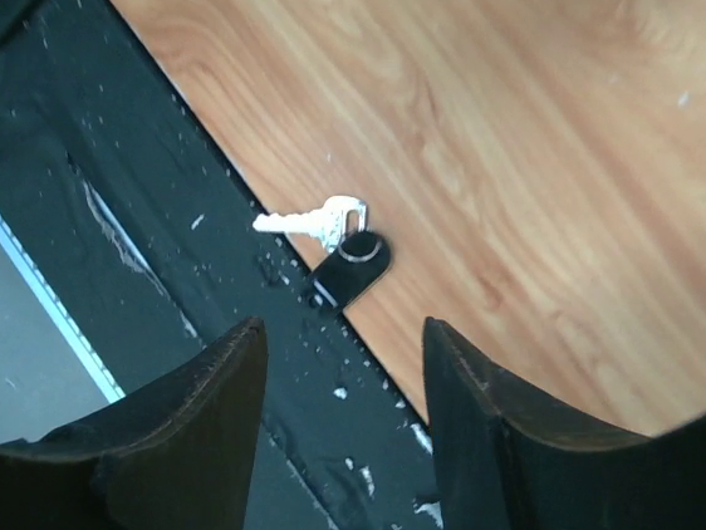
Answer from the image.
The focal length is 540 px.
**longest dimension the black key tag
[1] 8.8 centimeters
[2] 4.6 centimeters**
2

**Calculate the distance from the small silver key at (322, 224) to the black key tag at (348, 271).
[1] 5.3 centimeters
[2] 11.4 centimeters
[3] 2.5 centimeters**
3

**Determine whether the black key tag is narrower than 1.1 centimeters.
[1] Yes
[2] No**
2

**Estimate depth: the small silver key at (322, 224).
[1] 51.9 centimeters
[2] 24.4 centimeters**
2

